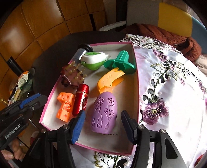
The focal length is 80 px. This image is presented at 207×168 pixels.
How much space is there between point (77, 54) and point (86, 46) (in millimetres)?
39

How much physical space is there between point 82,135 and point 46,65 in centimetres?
40.4

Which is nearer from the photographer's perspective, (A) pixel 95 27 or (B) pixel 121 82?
(B) pixel 121 82

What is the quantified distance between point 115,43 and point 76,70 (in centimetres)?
17.6

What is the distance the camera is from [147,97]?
0.490ft

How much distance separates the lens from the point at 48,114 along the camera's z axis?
0.150 meters

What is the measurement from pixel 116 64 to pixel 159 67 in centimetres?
13.8

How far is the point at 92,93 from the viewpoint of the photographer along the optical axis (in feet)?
0.576

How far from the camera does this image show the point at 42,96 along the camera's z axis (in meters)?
0.116

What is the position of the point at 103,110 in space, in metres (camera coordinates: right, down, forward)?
(0.001, 0.031, 0.120)

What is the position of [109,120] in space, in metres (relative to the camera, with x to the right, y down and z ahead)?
(0.009, 0.046, 0.114)

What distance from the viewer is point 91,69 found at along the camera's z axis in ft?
0.642

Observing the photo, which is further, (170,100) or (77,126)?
(170,100)

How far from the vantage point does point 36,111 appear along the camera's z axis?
18.6cm

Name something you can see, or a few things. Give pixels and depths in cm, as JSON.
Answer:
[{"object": "red cylinder", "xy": [80, 99], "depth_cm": 14.7}, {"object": "orange clip", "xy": [110, 80], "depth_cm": 15.3}, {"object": "brown massager", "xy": [72, 76], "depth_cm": 16.0}, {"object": "purple patterned shell", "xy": [104, 114], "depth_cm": 11.7}, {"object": "floral white cloth", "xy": [168, 90], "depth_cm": 14.5}, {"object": "pink-rimmed white box", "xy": [137, 82], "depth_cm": 14.0}]

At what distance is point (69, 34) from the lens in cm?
59.9

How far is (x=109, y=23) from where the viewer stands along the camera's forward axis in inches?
39.93

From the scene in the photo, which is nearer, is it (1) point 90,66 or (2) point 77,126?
(2) point 77,126
